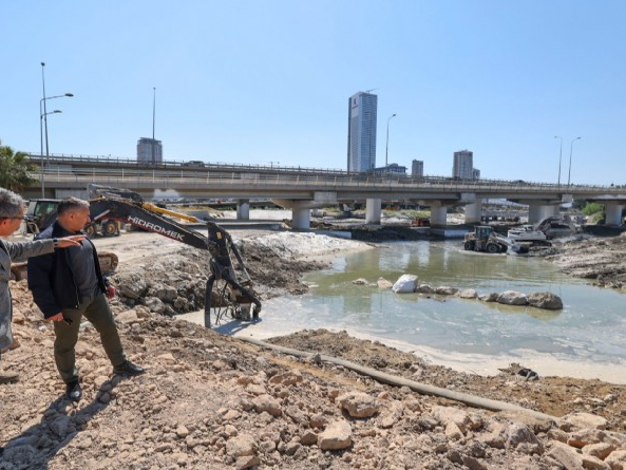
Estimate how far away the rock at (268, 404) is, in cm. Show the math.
Endpoints: (251, 401), (282, 410)
Actual span ≈ 29.3 cm
Span in the image = sqrt((282 - 251)^2 + (410 - 401)^2) = 32 px
Focal length ≈ 460 px
Distance from the camera = focal length * actual span / span in the image = 460 * 29.3 / 32 = 421.2 cm
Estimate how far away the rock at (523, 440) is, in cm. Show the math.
Endpoints: (507, 435), (543, 446)
Actual span ≈ 33.3 cm
Span in the image = sqrt((543 - 507)^2 + (446 - 435)^2) = 38 px
Distance from the camera = focal length * actual span / span in the image = 460 * 33.3 / 38 = 403.1 cm
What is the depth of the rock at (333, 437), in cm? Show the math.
Endpoints: (317, 439), (353, 439)
Actual span ≈ 29.3 cm
Span in the image = 353 - 317 = 36 px
Distance from the camera = focal length * actual span / span in the image = 460 * 29.3 / 36 = 374.4 cm
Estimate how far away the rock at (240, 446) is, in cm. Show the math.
Endpoints: (225, 446), (256, 446)
Actual span ≈ 24.0 cm
Span in the image = 256 - 225 = 31 px
Distance from the camera = focal length * actual span / span in the image = 460 * 24.0 / 31 = 356.1 cm
